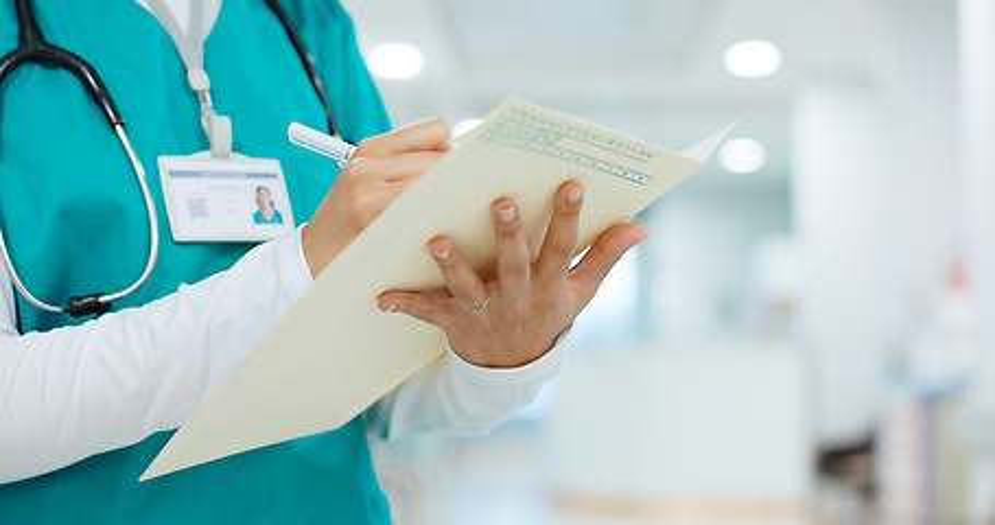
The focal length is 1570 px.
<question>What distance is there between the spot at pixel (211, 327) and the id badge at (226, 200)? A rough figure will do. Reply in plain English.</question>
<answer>About 21 cm.</answer>
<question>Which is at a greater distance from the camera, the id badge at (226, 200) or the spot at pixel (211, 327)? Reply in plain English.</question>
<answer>The more distant is the id badge at (226, 200).</answer>
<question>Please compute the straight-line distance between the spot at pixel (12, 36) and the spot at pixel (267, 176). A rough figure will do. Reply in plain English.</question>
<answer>Just about 21 cm.</answer>
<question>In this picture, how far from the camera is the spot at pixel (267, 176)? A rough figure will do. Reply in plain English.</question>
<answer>I'd say 120 cm.</answer>
